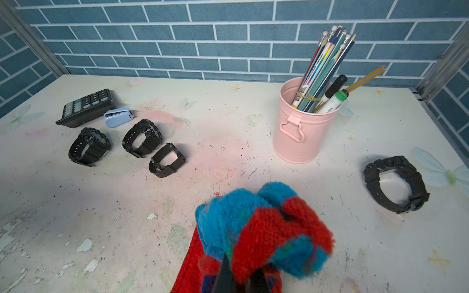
A grasp on the smaller black watch at (90, 137) requires a jaw opening of about 7.0 cm.
The distance from the camera to the smaller black watch at (90, 137) is 33.9 cm.
